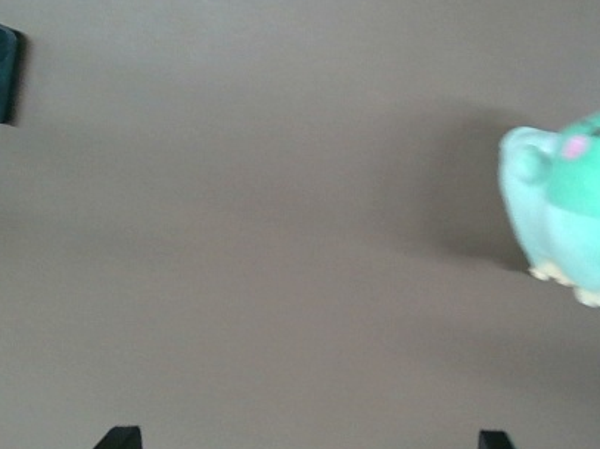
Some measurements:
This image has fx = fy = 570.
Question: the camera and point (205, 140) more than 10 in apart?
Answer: yes

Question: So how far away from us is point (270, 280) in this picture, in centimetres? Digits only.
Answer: 55.0

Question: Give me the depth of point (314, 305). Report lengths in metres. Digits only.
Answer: 0.548

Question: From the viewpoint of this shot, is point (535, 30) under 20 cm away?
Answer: no

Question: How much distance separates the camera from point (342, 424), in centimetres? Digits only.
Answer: 57.1

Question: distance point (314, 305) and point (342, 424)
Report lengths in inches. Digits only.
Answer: 5.1

